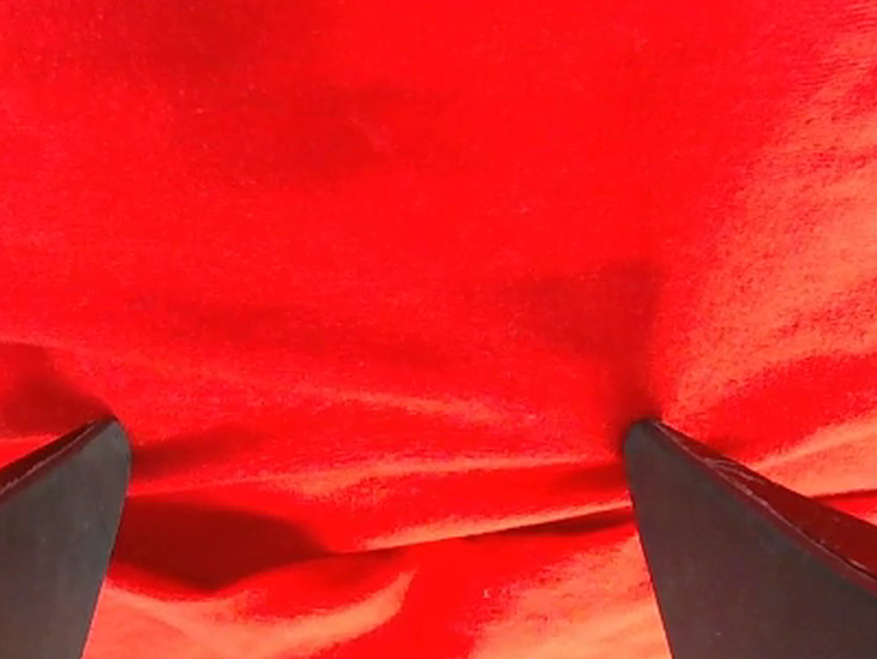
Please find the distance between the red cloth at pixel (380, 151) and the gripper's fingertips. Give it in cm. 6.0 cm
